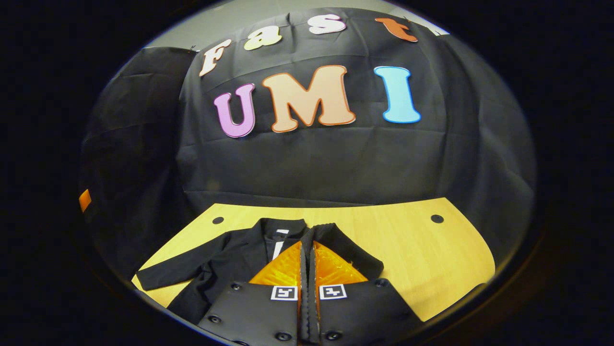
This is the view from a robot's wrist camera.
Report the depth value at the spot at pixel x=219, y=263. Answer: Approx. 34.6 centimetres.
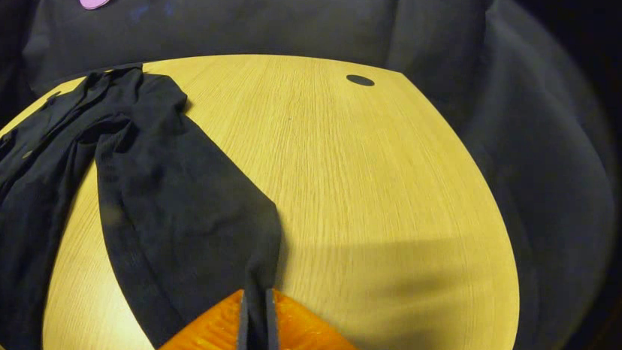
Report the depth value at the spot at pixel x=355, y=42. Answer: Approx. 60.3 centimetres.
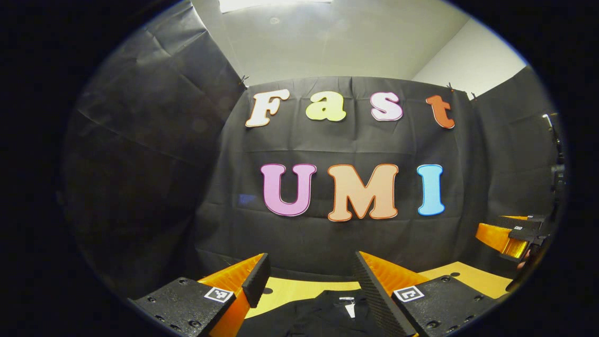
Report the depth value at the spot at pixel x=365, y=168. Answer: Approx. 73.5 centimetres.
